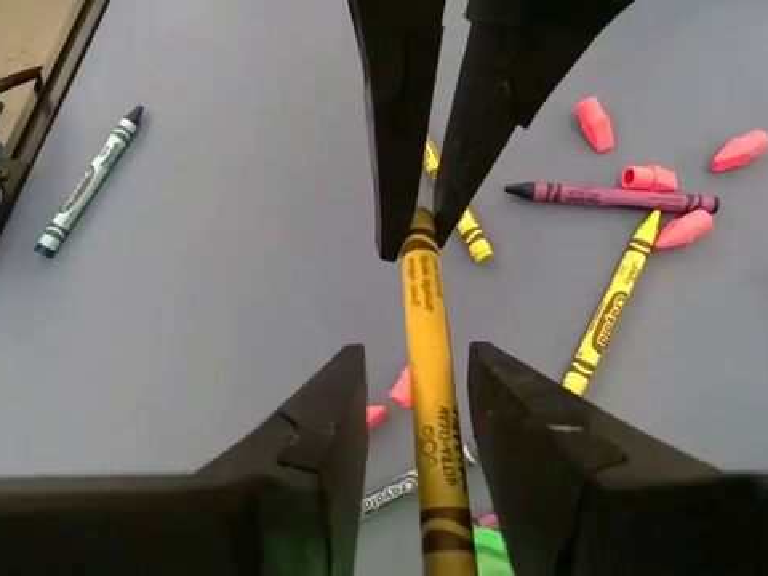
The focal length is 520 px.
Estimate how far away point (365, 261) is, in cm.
24.3
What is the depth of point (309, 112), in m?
0.27
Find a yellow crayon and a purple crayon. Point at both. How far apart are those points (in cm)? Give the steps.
Yellow crayon: at (447, 522), depth ~ 8.0 cm
Purple crayon: at (552, 192), depth ~ 23.6 cm
Offset across the image ~ 10.8 cm
Depth offset = 23.6 - 8.0 = 15.6 cm
Total distance = sqrt(offset across the image**2 + depth offset**2) = sqrt(10.8**2 + 15.6**2) = 19.0 cm
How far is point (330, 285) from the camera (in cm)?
24.2
